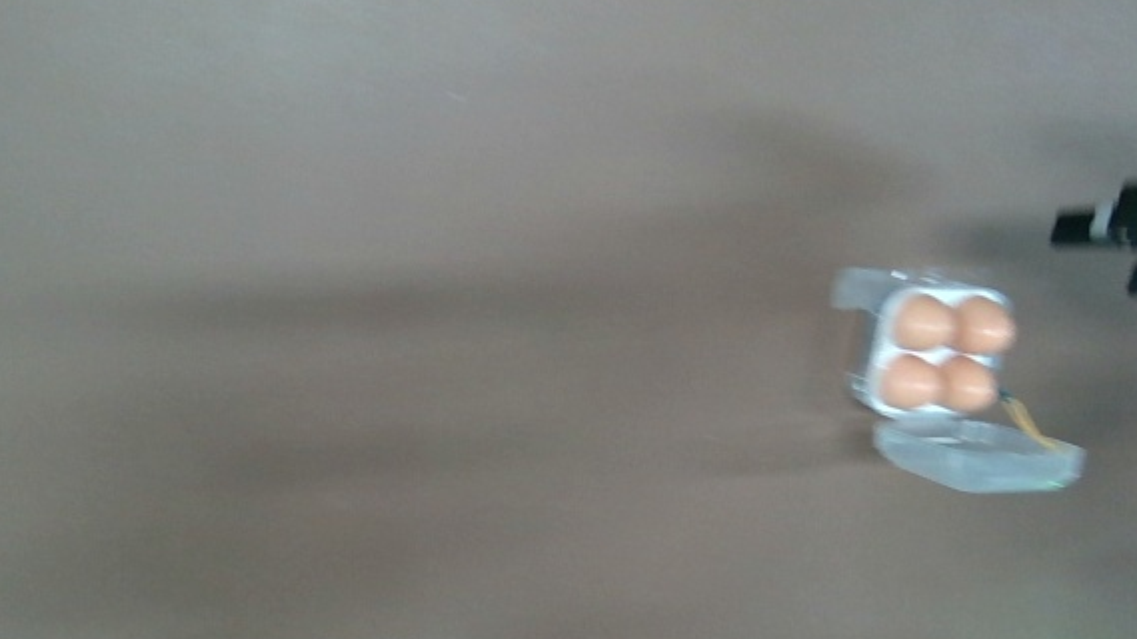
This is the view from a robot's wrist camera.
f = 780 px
Suppose the fingers open to 2 centimeters. Is the brown egg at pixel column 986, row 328 too wide to slip between them?
A. Yes
B. No
-> A.
in the photo, does the brown egg have to go down or up to get to the lid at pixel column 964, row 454?
A. down
B. up
-> A.
